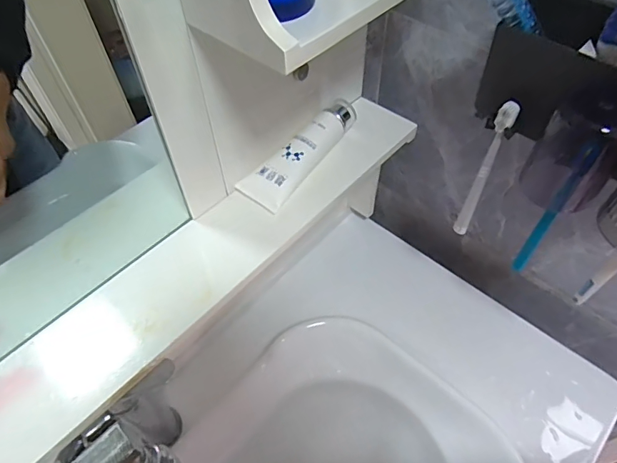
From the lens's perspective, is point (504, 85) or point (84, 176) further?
point (84, 176)

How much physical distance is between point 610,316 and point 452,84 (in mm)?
375

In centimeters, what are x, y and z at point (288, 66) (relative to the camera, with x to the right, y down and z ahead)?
(-1.3, -10.7, 29.4)

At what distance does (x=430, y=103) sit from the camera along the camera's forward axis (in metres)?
0.597

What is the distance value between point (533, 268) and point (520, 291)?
5.8 centimetres

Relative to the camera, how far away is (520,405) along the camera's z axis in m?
0.600

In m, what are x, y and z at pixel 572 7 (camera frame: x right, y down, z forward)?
(0.264, -0.224, 0.450)

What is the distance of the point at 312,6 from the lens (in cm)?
32.2

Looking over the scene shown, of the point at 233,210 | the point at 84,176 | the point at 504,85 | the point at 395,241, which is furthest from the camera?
the point at 84,176

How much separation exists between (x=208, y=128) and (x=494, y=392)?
505 millimetres

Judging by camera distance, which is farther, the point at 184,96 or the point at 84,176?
the point at 84,176

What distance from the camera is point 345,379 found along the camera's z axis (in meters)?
0.598

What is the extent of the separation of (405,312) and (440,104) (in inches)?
11.67

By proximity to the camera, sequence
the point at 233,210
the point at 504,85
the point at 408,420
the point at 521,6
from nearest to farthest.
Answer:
the point at 521,6 → the point at 504,85 → the point at 233,210 → the point at 408,420

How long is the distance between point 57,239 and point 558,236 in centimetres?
59.6

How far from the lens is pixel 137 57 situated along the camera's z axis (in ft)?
1.083

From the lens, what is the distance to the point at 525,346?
2.090ft

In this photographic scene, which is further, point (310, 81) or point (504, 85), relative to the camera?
point (310, 81)

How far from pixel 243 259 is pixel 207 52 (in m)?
0.194

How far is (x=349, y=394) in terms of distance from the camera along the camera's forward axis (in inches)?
23.60

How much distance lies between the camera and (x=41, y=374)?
0.387m

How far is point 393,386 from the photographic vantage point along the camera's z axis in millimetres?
580

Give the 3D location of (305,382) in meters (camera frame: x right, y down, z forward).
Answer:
(-0.004, 0.201, 0.601)
